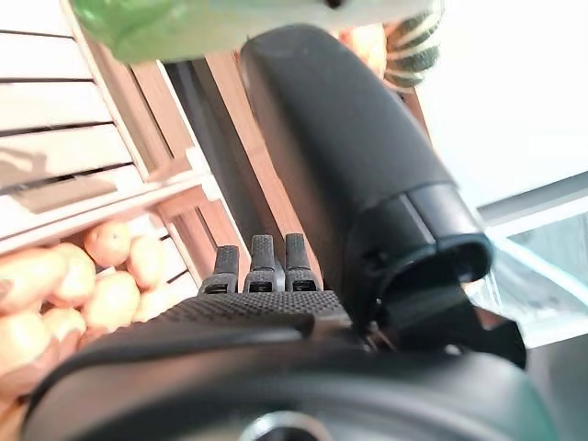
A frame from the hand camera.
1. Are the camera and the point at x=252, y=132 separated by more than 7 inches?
yes
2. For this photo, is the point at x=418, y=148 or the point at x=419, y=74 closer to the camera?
point at x=418, y=148
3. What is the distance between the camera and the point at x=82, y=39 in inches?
17.4
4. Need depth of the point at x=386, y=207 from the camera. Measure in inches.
2.1
